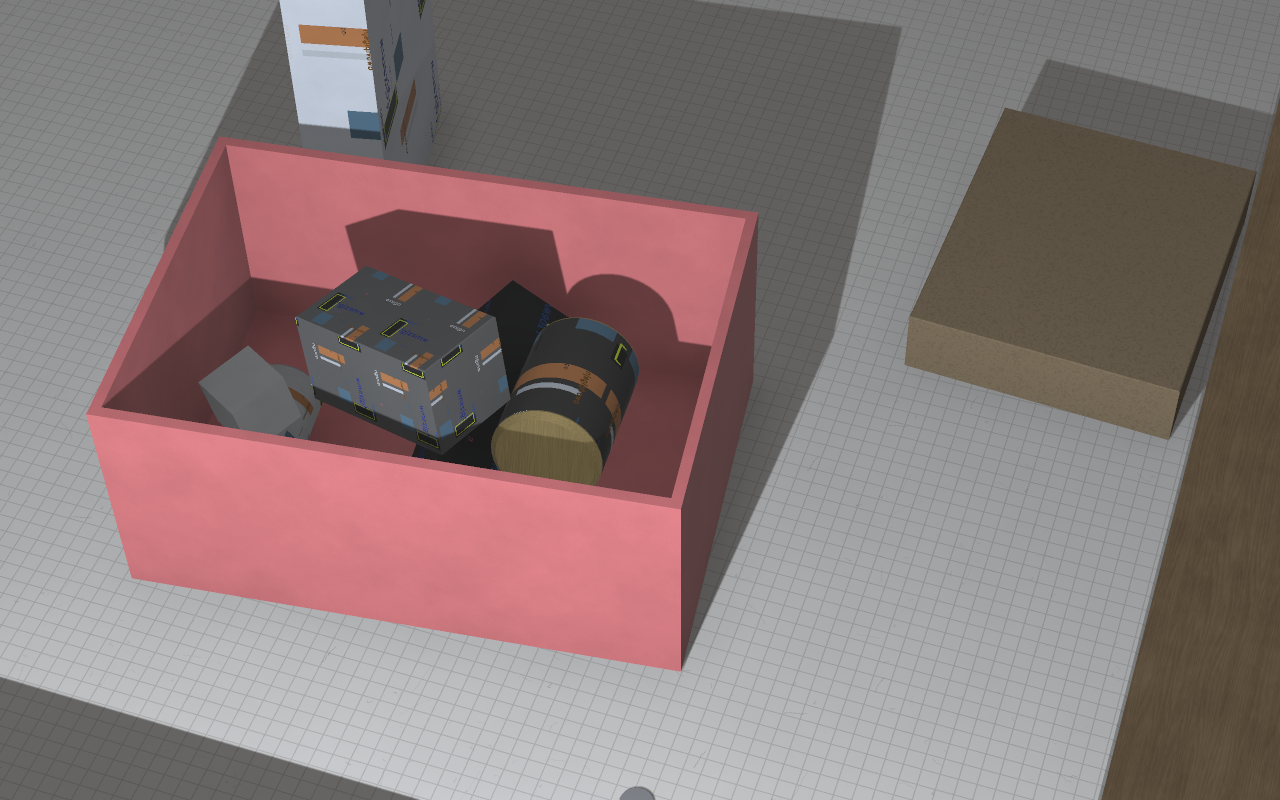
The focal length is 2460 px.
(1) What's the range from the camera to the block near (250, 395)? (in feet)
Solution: 5.4 feet.
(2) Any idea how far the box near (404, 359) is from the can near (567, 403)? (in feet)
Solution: 0.4 feet.
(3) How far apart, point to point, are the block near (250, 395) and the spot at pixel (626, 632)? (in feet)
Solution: 1.0 feet.
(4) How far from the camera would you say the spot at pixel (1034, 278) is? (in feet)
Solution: 5.8 feet.
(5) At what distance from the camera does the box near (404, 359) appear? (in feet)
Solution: 5.0 feet.
